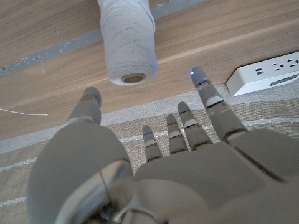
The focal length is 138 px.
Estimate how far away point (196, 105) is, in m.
0.387
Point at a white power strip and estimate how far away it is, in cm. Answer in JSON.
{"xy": [270, 70], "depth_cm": 30.6}
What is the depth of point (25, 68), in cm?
23.5
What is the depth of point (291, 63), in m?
0.300
